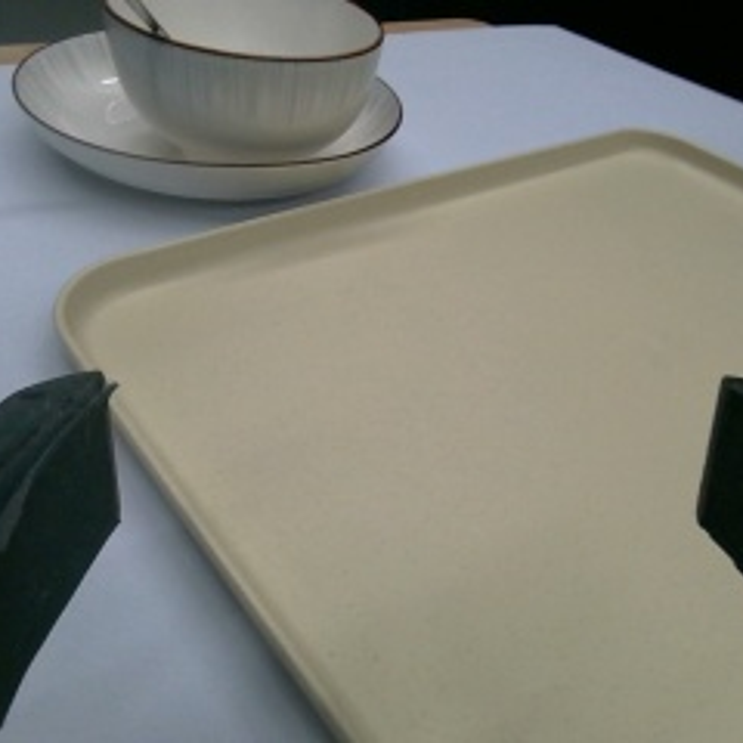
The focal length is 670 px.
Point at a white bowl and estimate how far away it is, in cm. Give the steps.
Position in the image: (249, 85)
Edge pixels: (122, 78), (373, 78)
Size in pixels = 373 - 122 = 251 px
Physical size ~ 10.0 cm
Depth = focal length * physical size / size in pixels = 670 * 10.0 / 251 = 26.7 cm
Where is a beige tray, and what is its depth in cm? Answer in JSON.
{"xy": [419, 363], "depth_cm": 23.5}
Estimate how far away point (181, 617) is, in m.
0.157
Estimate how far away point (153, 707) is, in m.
0.141
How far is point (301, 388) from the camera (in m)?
0.218
